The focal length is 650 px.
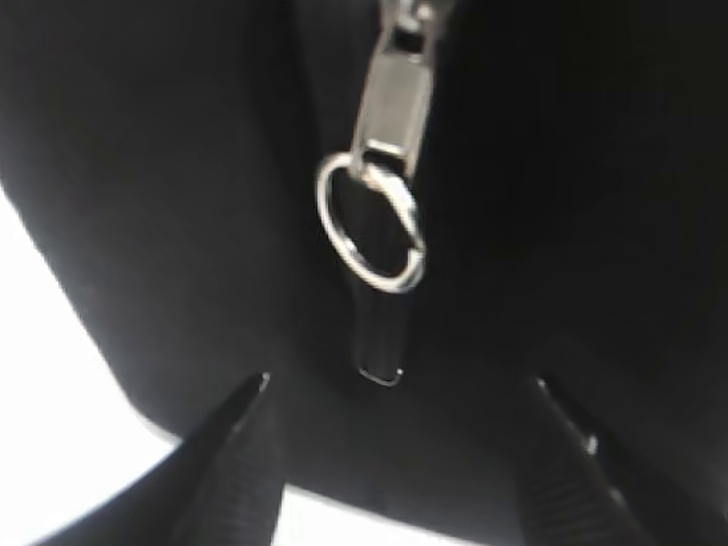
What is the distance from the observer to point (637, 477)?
0.273 feet

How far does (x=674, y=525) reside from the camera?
73 mm

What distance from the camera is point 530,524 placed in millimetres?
108

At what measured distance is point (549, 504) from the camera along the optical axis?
0.097 m

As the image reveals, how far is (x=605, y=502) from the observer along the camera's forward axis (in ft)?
0.256

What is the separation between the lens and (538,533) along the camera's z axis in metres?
0.103

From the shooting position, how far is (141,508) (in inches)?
3.06

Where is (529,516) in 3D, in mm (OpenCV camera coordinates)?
(27, 40, 108)

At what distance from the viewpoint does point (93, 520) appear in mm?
75

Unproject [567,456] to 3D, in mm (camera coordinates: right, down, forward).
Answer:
(28, 25, 90)

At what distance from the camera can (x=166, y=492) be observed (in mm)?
81
